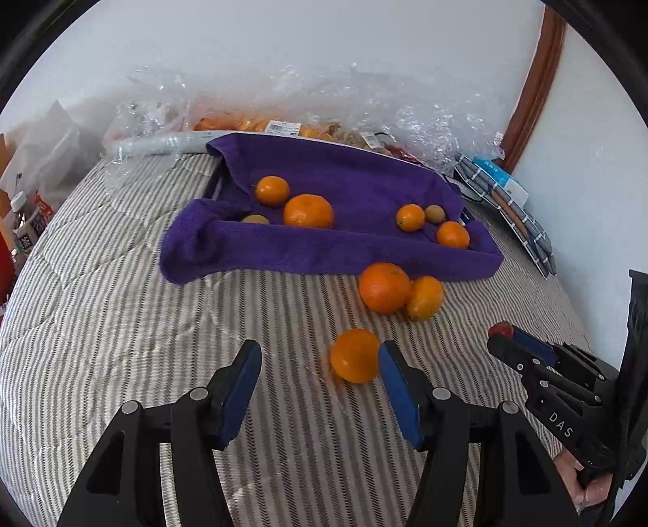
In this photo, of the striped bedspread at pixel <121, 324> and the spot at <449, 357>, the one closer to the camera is the striped bedspread at pixel <121, 324>.
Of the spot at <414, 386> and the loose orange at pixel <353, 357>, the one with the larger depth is the loose orange at pixel <353, 357>.
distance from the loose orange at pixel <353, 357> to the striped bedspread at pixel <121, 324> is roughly 16.0 cm
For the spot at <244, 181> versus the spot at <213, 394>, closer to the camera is the spot at <213, 394>.
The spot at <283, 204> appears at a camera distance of 23.9 cm.
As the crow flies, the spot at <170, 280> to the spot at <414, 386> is 16.7 cm.
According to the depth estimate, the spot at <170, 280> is 15.7 cm from the camera.
